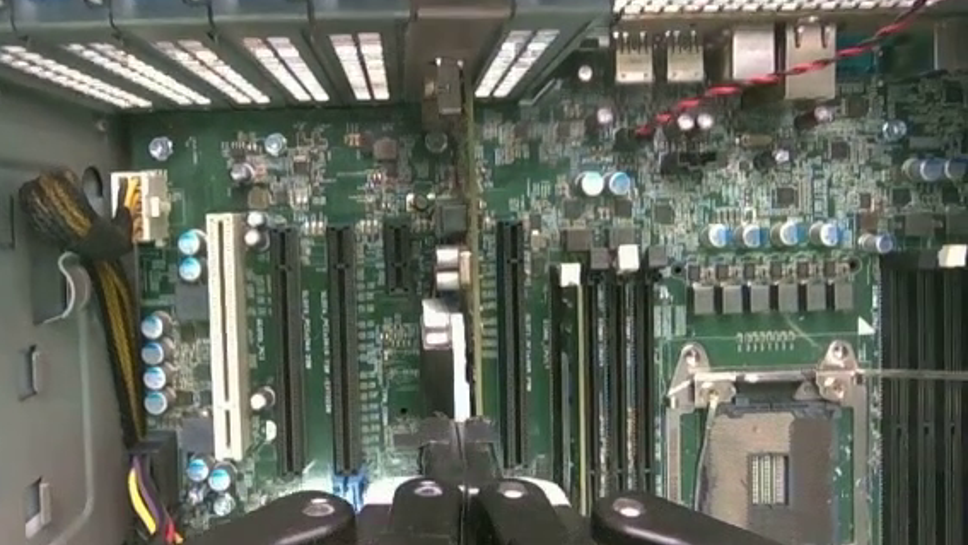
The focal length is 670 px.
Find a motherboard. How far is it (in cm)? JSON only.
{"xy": [654, 304], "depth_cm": 24.8}
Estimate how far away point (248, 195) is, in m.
0.245
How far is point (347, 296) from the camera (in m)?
0.245
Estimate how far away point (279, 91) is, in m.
0.214
